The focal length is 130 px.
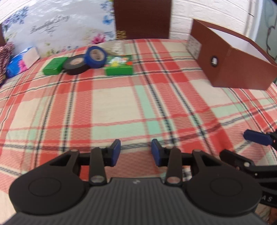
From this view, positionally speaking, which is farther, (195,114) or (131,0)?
(131,0)

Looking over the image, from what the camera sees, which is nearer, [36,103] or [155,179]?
[155,179]

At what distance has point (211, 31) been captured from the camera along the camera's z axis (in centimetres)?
20.9

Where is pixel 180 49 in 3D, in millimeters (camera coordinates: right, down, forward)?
(143, -193, 352)

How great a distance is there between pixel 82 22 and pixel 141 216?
0.502m

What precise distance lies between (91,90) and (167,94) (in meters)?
0.143

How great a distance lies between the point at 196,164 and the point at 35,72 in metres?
0.454

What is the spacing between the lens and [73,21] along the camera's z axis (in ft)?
1.087

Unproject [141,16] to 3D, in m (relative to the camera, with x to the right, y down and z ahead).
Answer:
(0.022, -0.336, 0.365)

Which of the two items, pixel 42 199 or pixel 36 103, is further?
pixel 36 103

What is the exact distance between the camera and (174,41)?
1.318 ft

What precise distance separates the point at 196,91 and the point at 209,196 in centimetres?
22.9

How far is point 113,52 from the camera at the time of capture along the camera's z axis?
0.310 m

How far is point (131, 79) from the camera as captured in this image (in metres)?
0.264

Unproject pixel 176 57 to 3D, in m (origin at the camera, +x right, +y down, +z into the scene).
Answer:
(0.114, -0.148, 0.321)

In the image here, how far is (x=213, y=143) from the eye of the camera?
16.4cm

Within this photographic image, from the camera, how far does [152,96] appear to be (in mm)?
229

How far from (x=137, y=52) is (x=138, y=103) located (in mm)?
193

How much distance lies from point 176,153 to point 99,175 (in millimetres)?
58

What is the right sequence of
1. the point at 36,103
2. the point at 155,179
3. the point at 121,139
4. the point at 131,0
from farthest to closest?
the point at 131,0 > the point at 36,103 > the point at 121,139 > the point at 155,179

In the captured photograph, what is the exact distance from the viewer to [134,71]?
28.2 centimetres

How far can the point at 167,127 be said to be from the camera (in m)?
0.186

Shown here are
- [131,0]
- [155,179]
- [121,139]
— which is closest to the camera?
[155,179]
